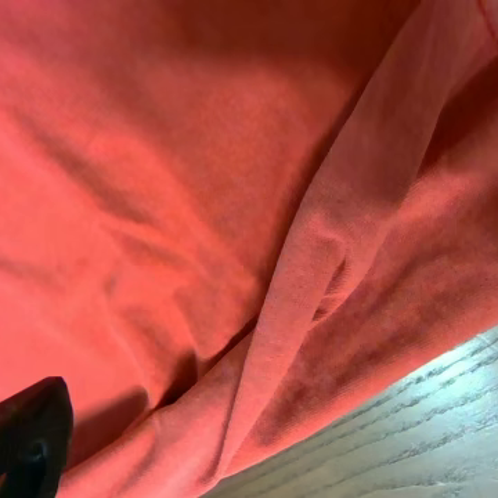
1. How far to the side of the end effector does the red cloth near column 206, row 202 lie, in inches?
Best guess: 1.1 inches to the left.
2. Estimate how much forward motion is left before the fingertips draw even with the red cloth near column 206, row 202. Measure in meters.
Looks like 0.080 meters.
